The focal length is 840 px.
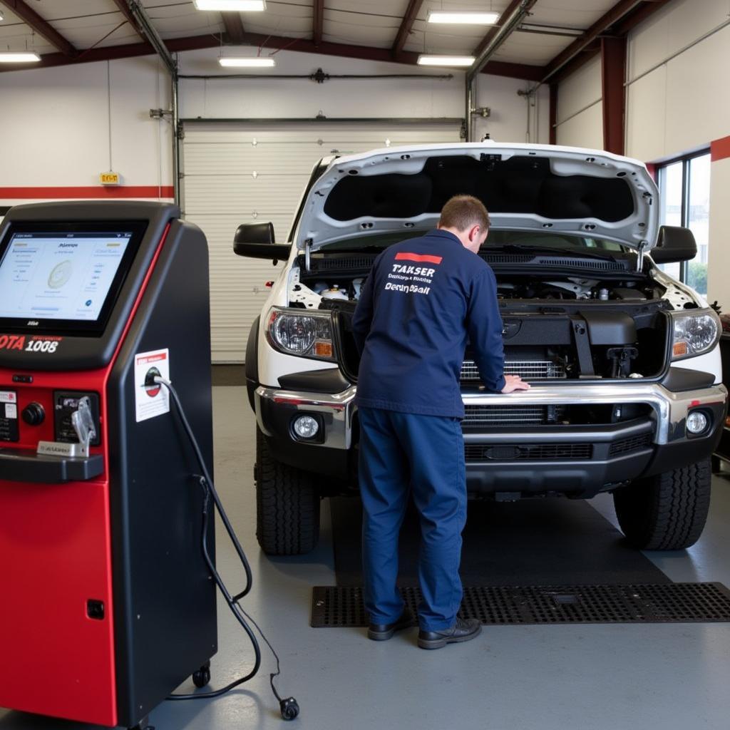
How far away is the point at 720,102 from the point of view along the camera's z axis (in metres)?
8.05

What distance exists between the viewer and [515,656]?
107 inches

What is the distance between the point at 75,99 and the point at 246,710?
12.1 metres

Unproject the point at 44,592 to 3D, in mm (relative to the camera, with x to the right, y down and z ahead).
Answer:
(-771, 546, 2012)

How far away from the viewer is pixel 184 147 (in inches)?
492

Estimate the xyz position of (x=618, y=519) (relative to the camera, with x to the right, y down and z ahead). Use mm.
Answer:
(1180, 719, 3895)

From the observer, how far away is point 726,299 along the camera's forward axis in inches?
318

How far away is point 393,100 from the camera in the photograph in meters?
12.7

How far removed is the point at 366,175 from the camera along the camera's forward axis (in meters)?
3.58

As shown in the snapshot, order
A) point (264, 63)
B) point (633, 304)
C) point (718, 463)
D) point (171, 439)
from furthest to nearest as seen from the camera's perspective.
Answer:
point (264, 63) > point (718, 463) > point (633, 304) > point (171, 439)

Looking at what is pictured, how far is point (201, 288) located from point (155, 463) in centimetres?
51

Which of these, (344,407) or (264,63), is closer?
(344,407)

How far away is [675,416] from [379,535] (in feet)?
3.91

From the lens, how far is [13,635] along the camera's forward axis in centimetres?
206

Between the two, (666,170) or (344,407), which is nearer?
(344,407)

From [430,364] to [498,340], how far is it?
0.26 meters

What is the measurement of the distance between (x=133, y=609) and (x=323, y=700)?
72cm

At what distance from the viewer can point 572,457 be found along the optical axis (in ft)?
9.77

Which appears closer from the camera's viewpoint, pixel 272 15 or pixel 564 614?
pixel 564 614

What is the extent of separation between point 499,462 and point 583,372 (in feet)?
1.60

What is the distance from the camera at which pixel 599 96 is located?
1114 cm

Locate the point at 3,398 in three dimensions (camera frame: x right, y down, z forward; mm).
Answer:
(-872, 82, 2020)

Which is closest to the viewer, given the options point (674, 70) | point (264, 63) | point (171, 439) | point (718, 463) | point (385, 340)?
point (171, 439)
